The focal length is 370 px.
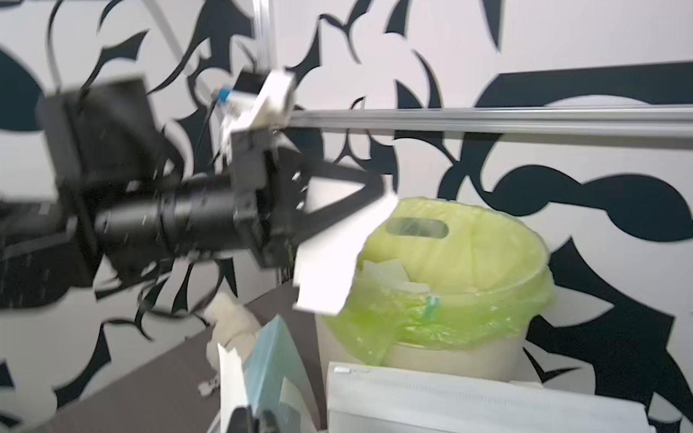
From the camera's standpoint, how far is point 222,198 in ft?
0.776

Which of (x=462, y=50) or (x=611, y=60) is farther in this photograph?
(x=462, y=50)

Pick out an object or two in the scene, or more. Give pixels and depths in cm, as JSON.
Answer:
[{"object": "green-lined bin", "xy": [526, 247], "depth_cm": 48.3}]

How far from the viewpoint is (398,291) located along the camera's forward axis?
0.363 metres

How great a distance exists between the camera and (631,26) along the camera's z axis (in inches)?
20.04

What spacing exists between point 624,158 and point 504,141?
13.6 cm

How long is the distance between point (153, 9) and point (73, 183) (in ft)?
1.855

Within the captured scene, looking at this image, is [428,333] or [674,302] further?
[674,302]

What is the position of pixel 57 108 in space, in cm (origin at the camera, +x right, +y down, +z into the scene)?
(-17.4, -6.1, 19.3)

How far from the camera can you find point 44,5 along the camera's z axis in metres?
0.492

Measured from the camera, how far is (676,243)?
0.551 metres

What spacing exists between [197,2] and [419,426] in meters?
0.758

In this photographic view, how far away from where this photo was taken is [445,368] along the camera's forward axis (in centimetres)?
37.6

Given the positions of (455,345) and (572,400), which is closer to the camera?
(572,400)

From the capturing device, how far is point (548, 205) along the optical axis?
0.619 metres

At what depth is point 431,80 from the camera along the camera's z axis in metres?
0.651

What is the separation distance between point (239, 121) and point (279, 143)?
1.78 inches

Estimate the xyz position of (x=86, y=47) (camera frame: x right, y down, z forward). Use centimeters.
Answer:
(-43.7, -26.7, 54.8)
